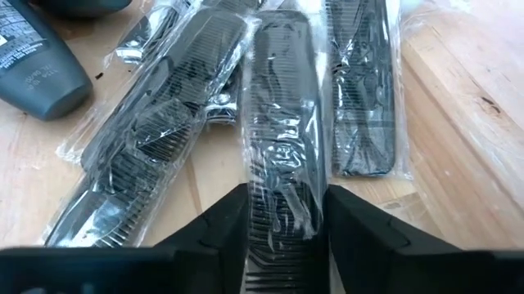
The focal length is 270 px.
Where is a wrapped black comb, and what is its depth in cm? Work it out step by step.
Pixel: (282, 155)
Edges: (243, 152), (324, 150)
Apparent span = √((324 − 243)² + (152 − 150)²) = 81 px
Actual span ≈ 3.0 cm
Distance = focal length × actual span ÷ apparent span = 270 × 3.0 ÷ 81 = 10.0 cm
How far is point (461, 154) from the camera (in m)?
0.111
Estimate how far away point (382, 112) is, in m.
0.110
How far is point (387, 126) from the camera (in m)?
0.107
